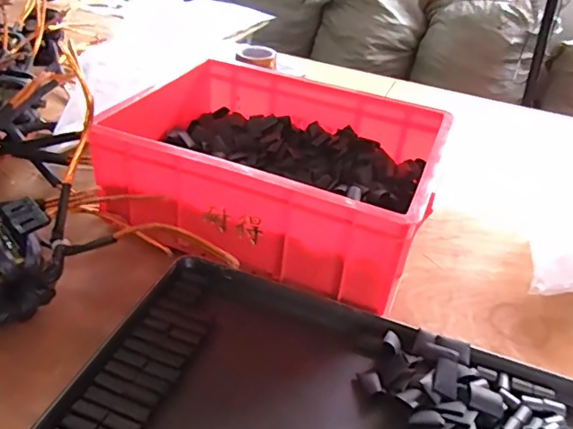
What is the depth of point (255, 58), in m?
1.129
